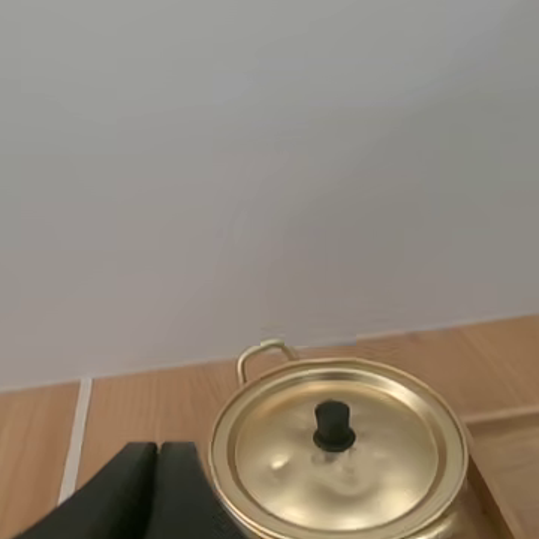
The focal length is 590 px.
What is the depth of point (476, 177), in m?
0.50
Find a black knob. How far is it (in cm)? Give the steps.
Pixel: (334, 434)
Endpoints: (334, 402), (334, 451)
Size in the image = 451 - 402 = 49 px
Real size: about 3.2 cm
Distance from the camera = focal length * real size / size in the image = 590 * 3.2 / 49 = 38.5 cm
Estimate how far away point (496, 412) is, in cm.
45.6
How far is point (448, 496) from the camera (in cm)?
34.1
